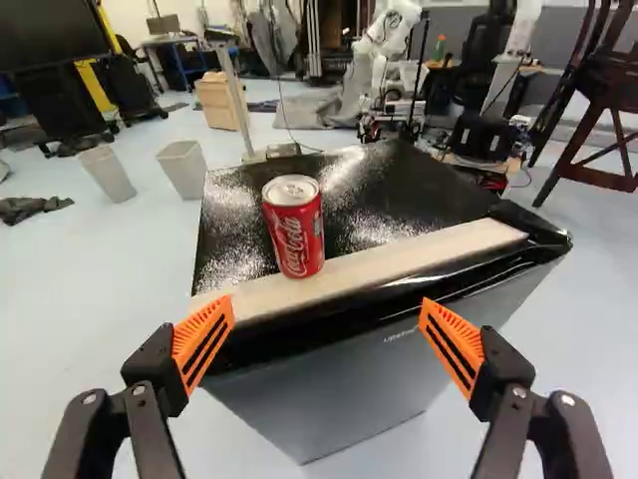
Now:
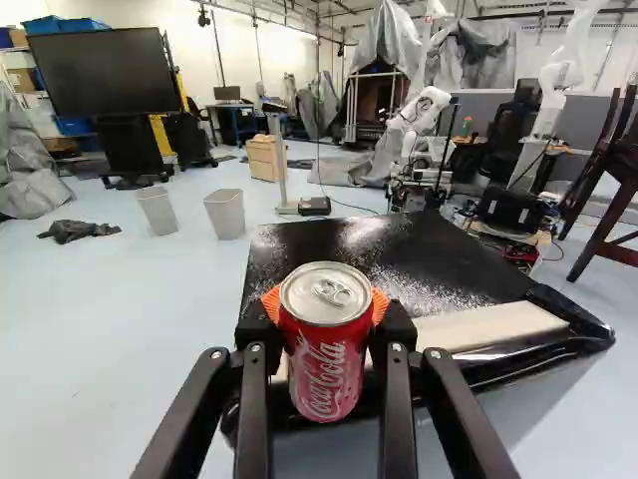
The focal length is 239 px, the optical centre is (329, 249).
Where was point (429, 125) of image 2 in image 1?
[399, 47]
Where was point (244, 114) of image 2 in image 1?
[188, 49]
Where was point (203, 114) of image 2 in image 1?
[140, 54]
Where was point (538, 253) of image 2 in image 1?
[507, 181]
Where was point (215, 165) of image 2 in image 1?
[165, 116]
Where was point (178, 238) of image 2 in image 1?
[138, 203]
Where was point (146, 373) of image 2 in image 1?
[135, 340]
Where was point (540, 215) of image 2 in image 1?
[511, 140]
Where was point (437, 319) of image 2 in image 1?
[402, 242]
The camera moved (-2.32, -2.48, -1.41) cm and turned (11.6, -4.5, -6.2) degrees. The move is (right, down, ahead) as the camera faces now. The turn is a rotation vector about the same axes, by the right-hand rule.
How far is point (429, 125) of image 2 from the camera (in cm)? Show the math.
Same point in image 1: (399, 47)
Lens distortion: small
Corrected for the turn = (399, 47) rotated by (-11.6, 4.5, 6.2) degrees = (426, 123)
Disparity in x = 426 - 429 = -3 px, too small to triangulate
Estimated depth ≈ 215.1 cm
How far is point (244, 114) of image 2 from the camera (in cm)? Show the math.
Same point in image 1: (188, 49)
Lens distortion: small
Corrected for the turn = (188, 49) rotated by (-11.6, 4.5, 6.2) degrees = (245, 115)
Disparity in x = 245 - 244 = 1 px, too small to triangulate
Estimated depth ≈ 587.1 cm
